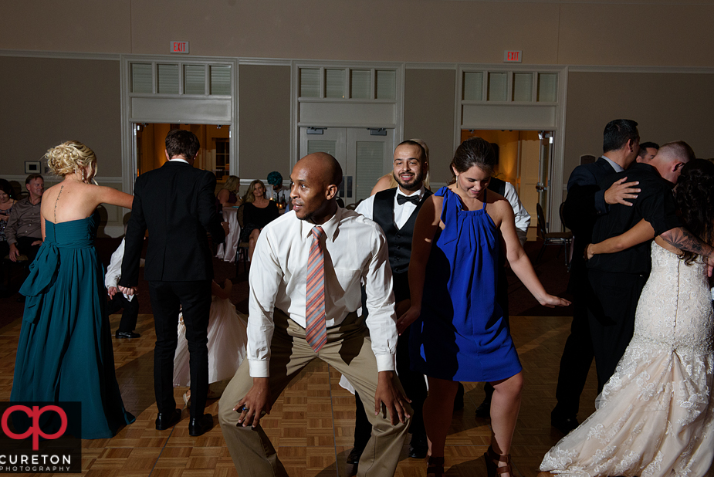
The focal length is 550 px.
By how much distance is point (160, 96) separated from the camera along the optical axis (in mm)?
10500

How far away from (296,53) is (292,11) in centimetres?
77

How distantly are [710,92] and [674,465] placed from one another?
1098 centimetres

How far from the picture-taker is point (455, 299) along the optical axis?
7.20 ft

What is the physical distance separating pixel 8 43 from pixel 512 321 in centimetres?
1028

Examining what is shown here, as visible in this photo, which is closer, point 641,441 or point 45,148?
point 641,441

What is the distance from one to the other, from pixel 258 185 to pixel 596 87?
23.7 ft

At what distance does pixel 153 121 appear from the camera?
1053 cm

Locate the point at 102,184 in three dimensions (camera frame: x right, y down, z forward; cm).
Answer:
(-472, -101, 1030)

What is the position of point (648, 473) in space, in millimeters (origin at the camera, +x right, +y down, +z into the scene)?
(1247, 1007, 2366)

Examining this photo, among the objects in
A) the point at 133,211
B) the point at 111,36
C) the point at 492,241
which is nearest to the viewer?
the point at 492,241

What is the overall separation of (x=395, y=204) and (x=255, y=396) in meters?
1.26

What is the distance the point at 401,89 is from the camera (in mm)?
10699

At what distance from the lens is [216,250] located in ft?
29.8

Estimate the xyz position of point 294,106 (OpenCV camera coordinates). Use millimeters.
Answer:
(-1205, -2553, 10684)

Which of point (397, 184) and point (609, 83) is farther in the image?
point (609, 83)

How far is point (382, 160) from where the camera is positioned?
11.0 m

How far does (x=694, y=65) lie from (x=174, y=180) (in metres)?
11.5

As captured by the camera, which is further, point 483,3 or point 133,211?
point 483,3

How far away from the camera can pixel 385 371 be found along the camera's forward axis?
1.88 metres

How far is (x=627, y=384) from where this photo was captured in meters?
2.39

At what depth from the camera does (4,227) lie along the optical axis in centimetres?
647

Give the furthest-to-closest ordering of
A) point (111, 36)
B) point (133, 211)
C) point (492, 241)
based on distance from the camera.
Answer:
1. point (111, 36)
2. point (133, 211)
3. point (492, 241)
